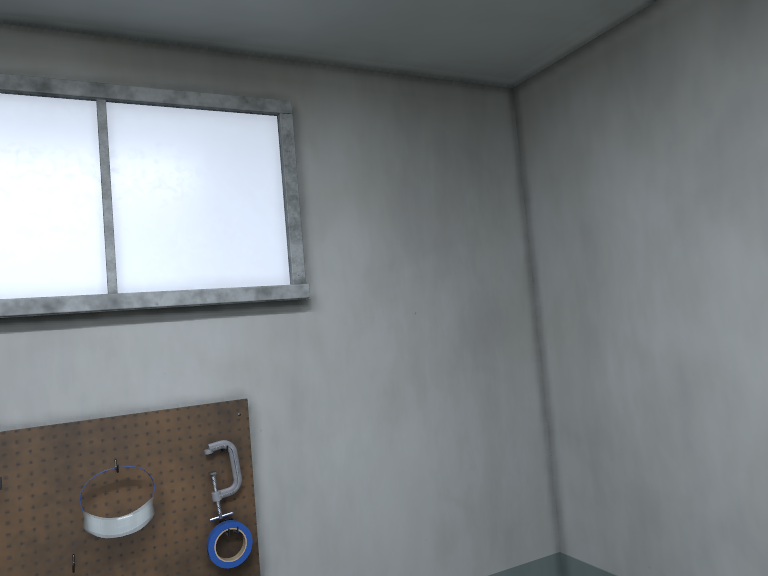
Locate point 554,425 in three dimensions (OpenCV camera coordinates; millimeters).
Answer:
(590, 476, 2086)

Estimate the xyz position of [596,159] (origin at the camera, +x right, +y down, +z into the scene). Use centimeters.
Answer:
(65.6, -39.6, 186.1)

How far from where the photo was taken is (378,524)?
1795mm

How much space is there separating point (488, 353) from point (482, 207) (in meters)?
0.501

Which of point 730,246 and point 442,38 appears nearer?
point 730,246

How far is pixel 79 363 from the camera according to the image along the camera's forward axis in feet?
4.856

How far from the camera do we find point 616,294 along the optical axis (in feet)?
5.966

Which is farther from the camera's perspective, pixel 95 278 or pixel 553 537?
pixel 553 537

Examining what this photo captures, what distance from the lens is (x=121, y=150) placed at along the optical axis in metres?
1.562

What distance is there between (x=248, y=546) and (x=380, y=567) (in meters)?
0.438

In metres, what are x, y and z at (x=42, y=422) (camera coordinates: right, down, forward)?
(-0.811, 0.320, 1.433)

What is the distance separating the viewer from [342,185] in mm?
1847

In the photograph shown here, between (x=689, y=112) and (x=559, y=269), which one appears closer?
(x=689, y=112)

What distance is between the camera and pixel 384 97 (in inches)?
76.53

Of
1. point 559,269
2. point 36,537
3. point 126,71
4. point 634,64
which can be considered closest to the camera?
point 36,537

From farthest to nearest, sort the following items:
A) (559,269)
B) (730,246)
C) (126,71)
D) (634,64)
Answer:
(559,269) > (634,64) > (126,71) > (730,246)

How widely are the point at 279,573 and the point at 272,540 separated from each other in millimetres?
92

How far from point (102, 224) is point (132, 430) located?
1.714 feet

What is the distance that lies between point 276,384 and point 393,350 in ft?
1.259

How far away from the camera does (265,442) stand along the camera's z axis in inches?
65.63

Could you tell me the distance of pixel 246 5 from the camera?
4.889 feet

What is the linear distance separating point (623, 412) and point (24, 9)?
1.920 metres

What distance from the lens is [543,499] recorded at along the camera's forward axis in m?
2.080
